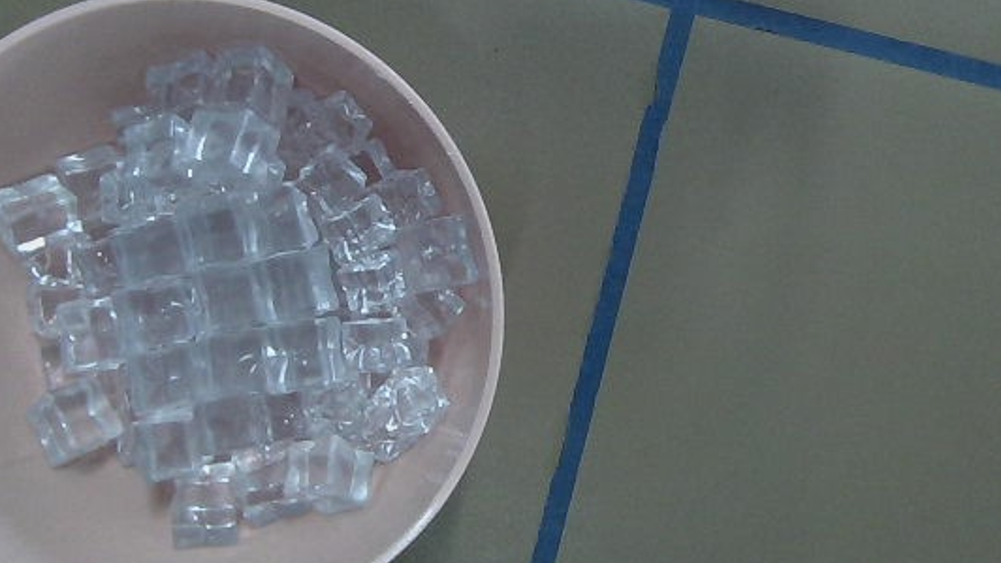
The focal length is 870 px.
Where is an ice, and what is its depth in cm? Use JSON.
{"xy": [76, 420], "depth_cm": 32.2}
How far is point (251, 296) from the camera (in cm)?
30.4
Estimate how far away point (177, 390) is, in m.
0.31
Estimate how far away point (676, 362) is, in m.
0.36
